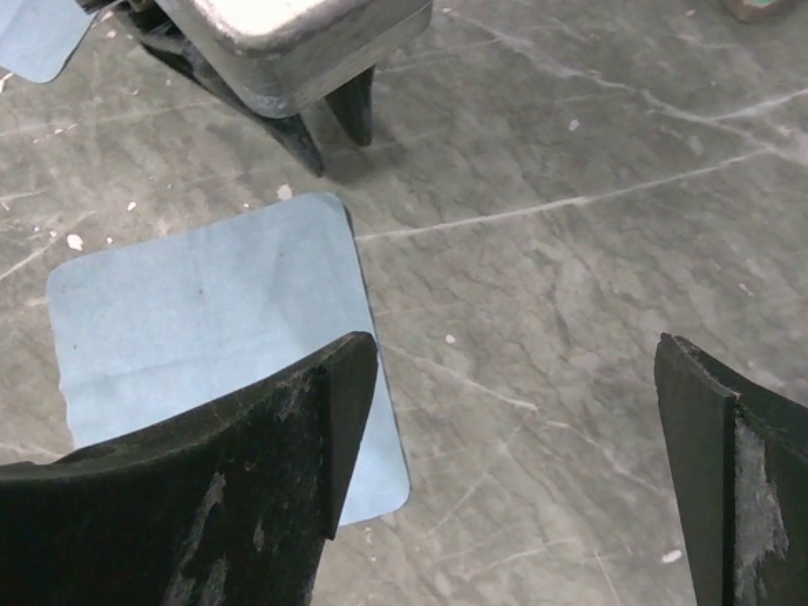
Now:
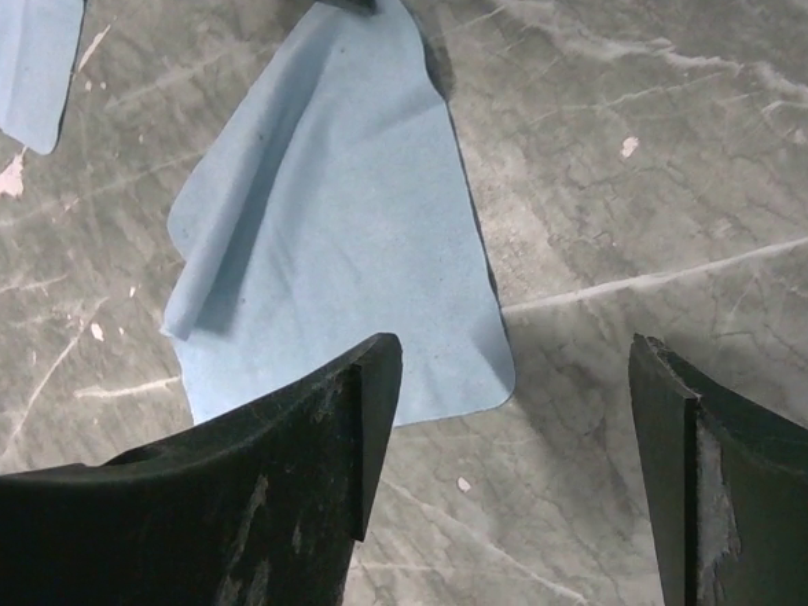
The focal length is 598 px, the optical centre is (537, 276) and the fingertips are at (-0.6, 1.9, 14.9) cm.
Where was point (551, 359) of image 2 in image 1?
[520, 247]
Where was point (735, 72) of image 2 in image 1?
[632, 92]
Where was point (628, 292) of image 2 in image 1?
[571, 206]
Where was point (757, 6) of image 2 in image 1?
[643, 62]
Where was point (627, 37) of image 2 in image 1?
[574, 67]
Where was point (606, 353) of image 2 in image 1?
[556, 243]
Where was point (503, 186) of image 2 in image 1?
[494, 141]
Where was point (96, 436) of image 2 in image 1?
[50, 342]
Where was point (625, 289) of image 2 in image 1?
[569, 204]
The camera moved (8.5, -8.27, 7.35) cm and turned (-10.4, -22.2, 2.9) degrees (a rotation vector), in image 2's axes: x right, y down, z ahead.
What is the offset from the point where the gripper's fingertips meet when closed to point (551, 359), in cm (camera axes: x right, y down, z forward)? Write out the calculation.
Match in image 1: (520, 247)
Lens distortion: small
With the camera's turn undone = (520, 247) rotated by (10.4, 22.2, -2.9) degrees = (760, 123)
Disparity in y = 123 − 359 = -236 px
Pixels from centre = 123 − 276 = -153 px
Depth = (focal length × move down − pixels from centre × move ahead) / disparity = (598 × (-8.27) − (-153) × 7.35) / (-236) = (-4945.46 − (-1124.55)) / (-236) = -3820.91 / (-236) = 16.2 cm
Right of the camera = (x − centre x) × depth / focal length = (551 − 537) × 16.2 / 598 = 0.4 cm
Down from the camera = (y − centre y) × depth / focal length = (359 − 276) × 16.2 / 598 = 2.2 cm
From the fingertips = (right, down, depth) − fingertips = (0.4, 2.2, 16.2) − (-0.6, 1.9, 14.9) = (1.0, 0.3, 1.3) cm
Would closing now pinch that exact spot? maybe
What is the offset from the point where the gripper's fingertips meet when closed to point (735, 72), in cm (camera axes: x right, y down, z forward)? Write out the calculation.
Match in image 1: (632, 92)
Lens distortion: small
With the camera's turn undone = (632, 92) rotated by (10.4, 22.2, -2.9) degrees = (906, -91)
Disparity in x = 906 − 735 = 171 px
Pixels from centre = 906 − 537 = 369 px
Depth = (focal length × move right − pixels from centre × move ahead) / disparity = (598 × 8.5 − 369 × 7.35) / 171 = (5083 − 2712.15) / 171 = 2370.85 / 171 = 13.9 cm
Right of the camera = (x − centre x) × depth / focal length = (735 − 537) × 13.9 / 598 = 4.6 cm
Down from the camera = (y − centre y) × depth / focal length = (72 − 276) × 13.9 / 598 = -4.7 cm
From the fingertips = (right, down, depth) − fingertips = (4.6, -4.7, 13.9) − (-0.6, 1.9, 14.9) = (5.2, -6.6, -1.0) cm
Would closing now pinch that exact spot? no
